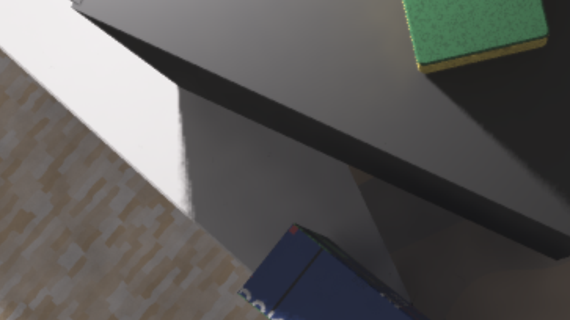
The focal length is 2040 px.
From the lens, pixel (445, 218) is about 143 cm away.
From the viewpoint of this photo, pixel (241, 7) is 105 cm away.
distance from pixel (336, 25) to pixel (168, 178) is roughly 43 cm
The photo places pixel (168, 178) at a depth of 145 cm.
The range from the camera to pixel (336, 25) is 104 cm.
